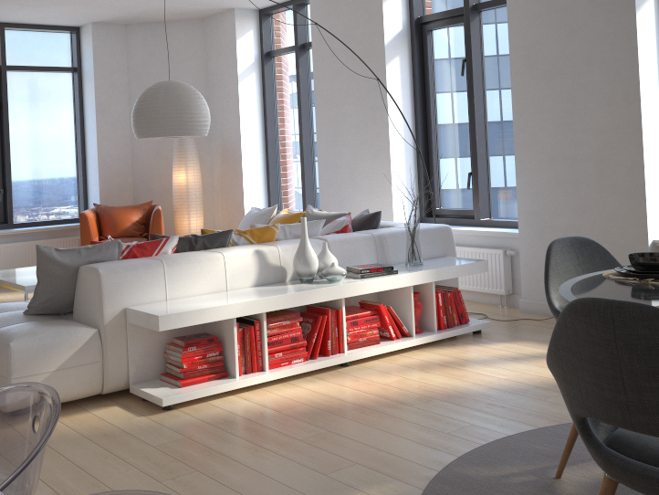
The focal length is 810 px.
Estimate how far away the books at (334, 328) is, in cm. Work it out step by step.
Edge pixels: (339, 308), (331, 355)
Actual span ≈ 29.4 cm
Span in the image = sqrt((339 - 331)^2 + (355 - 308)^2) = 48 px
Distance from the camera = focal length * actual span / span in the image = 810 * 29.4 / 48 = 496.1 cm
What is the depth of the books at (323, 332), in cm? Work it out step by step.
Edge pixels: (313, 305), (316, 358)
Actual span ≈ 31.9 cm
Span in the image = sqrt((316 - 313)^2 + (358 - 305)^2) = 53 px
Distance from the camera = focal length * actual span / span in the image = 810 * 31.9 / 53 = 487.5 cm
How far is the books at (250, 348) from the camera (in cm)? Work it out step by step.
Edge pixels: (248, 317), (254, 372)
Actual span ≈ 31.5 cm
Span in the image = sqrt((254 - 248)^2 + (372 - 317)^2) = 55 px
Distance from the camera = focal length * actual span / span in the image = 810 * 31.5 / 55 = 463.9 cm
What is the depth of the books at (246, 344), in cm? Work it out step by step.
Edge pixels: (243, 322), (247, 374)
Actual span ≈ 29.8 cm
Span in the image = sqrt((247 - 243)^2 + (374 - 322)^2) = 52 px
Distance from the camera = focal length * actual span / span in the image = 810 * 29.8 / 52 = 464.2 cm
